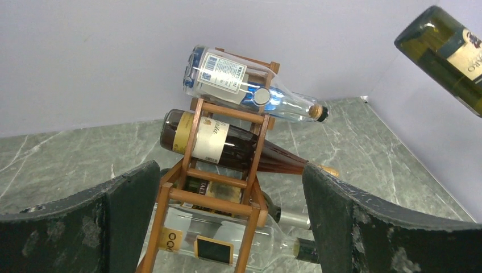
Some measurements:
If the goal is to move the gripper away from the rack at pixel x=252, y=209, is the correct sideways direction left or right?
left
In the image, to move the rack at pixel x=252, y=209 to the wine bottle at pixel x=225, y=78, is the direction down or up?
up
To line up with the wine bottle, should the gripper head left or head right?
left
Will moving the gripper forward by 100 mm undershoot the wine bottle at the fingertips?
yes
